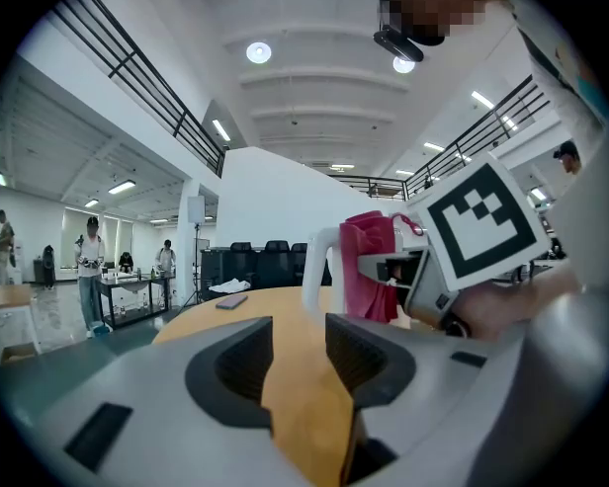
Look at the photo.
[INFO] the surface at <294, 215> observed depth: 3.15 m
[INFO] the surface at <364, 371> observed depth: 0.07 m
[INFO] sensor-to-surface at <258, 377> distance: 0.08 m
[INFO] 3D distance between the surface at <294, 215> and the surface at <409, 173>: 6.23 m
